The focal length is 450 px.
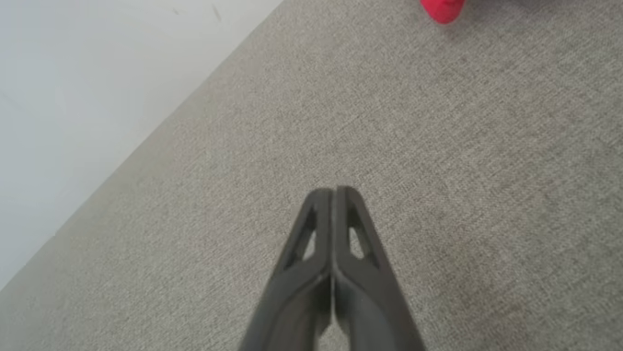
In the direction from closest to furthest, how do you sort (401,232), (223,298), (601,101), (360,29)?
(601,101), (401,232), (223,298), (360,29)

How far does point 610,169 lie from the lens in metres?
0.124

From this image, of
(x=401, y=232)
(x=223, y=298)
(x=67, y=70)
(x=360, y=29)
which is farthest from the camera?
(x=67, y=70)

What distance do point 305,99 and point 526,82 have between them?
0.123 m

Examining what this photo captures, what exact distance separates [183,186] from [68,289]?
130 mm

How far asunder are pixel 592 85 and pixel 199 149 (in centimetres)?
24.4

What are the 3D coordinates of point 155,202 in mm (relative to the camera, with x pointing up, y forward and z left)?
(-19, 318, 106)

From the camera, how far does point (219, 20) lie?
572 millimetres

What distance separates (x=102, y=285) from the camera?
0.306 meters

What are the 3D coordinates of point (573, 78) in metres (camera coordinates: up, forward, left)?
(0.033, 0.145, -0.088)

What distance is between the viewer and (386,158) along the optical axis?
0.185 m

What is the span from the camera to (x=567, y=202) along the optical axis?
0.421ft

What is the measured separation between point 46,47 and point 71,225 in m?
0.252

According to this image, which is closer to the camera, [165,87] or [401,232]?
[401,232]

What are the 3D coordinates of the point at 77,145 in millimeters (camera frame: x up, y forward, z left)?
(41, 646, 318)

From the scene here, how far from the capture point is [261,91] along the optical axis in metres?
0.301

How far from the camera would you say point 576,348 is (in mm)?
110

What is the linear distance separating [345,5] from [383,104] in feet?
0.357

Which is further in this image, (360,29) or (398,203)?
(360,29)

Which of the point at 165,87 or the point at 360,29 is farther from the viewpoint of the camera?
the point at 165,87

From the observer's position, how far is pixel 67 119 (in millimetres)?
621

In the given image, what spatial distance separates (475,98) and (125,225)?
0.262m

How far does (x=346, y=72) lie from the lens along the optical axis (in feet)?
0.780
